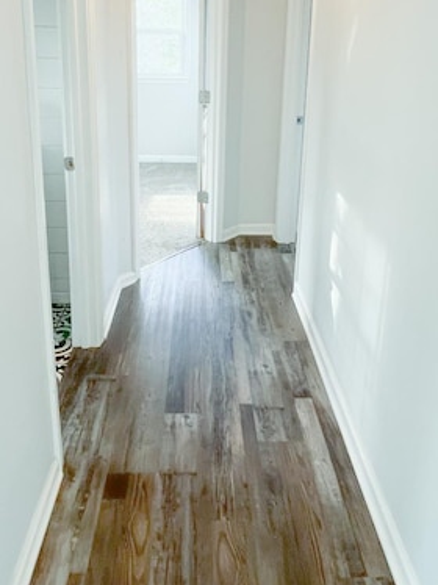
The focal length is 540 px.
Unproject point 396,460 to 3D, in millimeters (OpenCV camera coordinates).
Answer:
(497, 441, 1657)

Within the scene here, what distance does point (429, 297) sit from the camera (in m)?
1.34

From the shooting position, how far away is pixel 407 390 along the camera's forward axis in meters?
1.53

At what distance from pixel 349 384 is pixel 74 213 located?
4.24 ft

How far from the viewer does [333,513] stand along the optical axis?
6.10 ft

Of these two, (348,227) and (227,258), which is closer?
(348,227)

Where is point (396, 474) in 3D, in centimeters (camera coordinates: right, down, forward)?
(50, 48, 167)

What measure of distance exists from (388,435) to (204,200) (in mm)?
2375

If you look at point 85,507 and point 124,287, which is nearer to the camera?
point 85,507

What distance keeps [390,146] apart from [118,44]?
155 cm

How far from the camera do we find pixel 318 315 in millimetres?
2609

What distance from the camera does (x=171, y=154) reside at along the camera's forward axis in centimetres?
582

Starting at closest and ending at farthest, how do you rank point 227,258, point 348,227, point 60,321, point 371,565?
point 371,565, point 348,227, point 60,321, point 227,258

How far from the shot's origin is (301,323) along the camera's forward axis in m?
2.87

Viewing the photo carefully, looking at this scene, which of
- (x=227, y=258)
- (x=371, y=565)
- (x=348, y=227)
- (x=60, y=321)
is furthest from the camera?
(x=227, y=258)

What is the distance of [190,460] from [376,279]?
0.90 meters

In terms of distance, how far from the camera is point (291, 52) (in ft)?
10.4

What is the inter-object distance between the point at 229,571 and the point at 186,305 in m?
1.49

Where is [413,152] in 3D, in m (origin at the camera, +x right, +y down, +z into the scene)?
(0.51, -0.37, 1.37)

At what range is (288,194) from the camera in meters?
3.65

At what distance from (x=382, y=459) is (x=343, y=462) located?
0.29m

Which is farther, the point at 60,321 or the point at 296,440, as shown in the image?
the point at 60,321

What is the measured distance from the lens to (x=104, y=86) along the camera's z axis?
2317 millimetres
